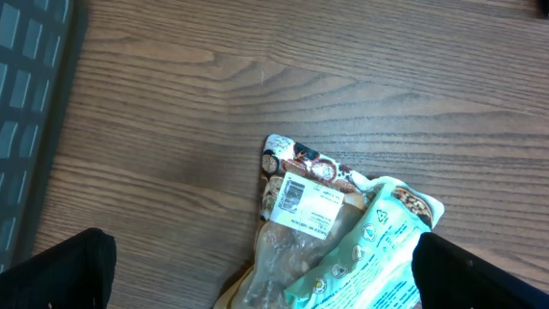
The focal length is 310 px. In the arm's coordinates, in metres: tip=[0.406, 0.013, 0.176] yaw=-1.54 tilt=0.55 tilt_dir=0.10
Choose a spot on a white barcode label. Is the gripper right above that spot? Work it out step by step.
White barcode label: at (309, 202)
Spot straight below the gripper: (266, 197)
Error right in the image: about 0.033 m
Error up in the image: about -0.003 m
Image right, in the arm's axes = (cos(yaw), sin(yaw)) = (cos(-1.54), sin(-1.54)) = (0.031, -1.000)
Image up, in the arm's axes = (-sin(yaw), cos(yaw)) = (1.000, 0.031)
Move = error right * image right + error up * image up = 0.033 * (0.031, -1.000) + (-0.003) * (1.000, 0.031) = (-0.002, -0.033) m
New position = tip + move = (0.406, 0.013) + (-0.002, -0.033) = (0.404, -0.020) m
Length of the move = sqrt((-0.002)^2 + (-0.033)^2) = 0.033 m
Lined up (within 0.02 m)? 0.033 >= 0.02, so no
